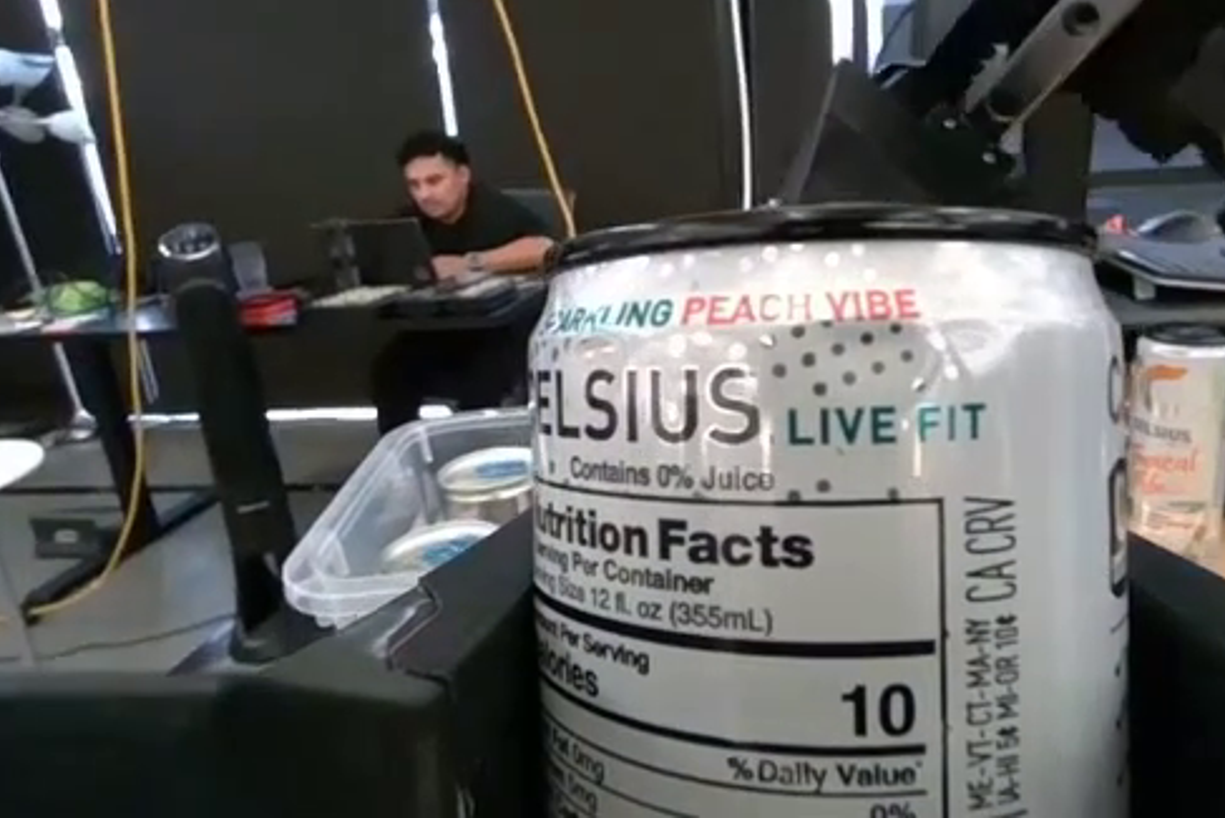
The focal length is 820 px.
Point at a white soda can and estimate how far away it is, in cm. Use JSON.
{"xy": [831, 373], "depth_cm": 6.2}
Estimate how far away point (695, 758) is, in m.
0.065
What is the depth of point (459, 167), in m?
2.573
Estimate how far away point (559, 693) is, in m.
0.071
